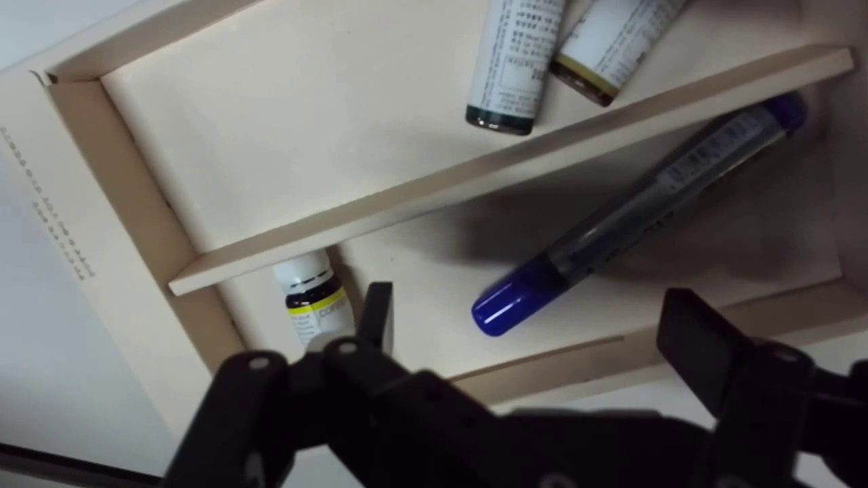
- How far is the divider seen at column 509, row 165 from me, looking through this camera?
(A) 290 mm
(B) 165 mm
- (B) 165 mm
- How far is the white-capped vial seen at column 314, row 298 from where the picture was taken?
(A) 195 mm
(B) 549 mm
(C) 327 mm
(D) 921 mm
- (A) 195 mm
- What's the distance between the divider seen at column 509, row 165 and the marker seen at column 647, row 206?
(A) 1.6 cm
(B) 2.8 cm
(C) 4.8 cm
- (C) 4.8 cm
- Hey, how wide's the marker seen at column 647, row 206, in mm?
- 16 mm.
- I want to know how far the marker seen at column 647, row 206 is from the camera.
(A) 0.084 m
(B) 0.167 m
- (B) 0.167 m
